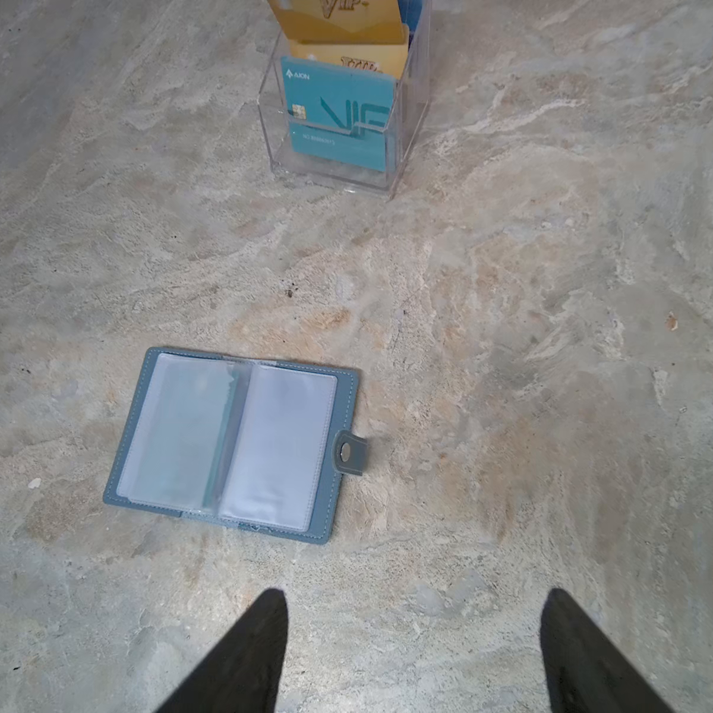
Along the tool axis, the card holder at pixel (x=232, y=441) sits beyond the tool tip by 15.5 cm.
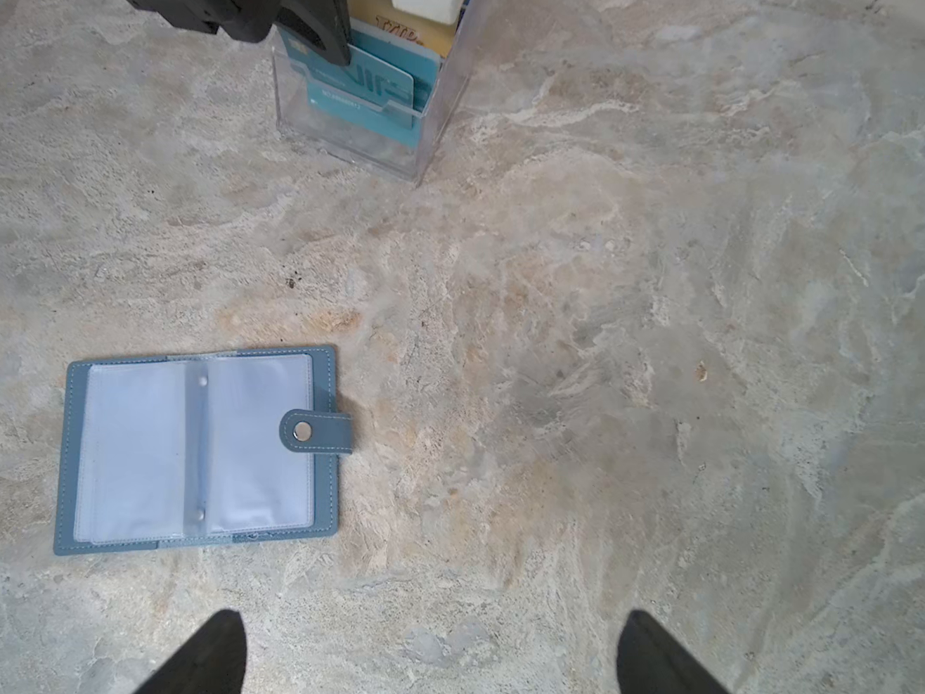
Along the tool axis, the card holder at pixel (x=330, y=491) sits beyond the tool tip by 15.2 cm.
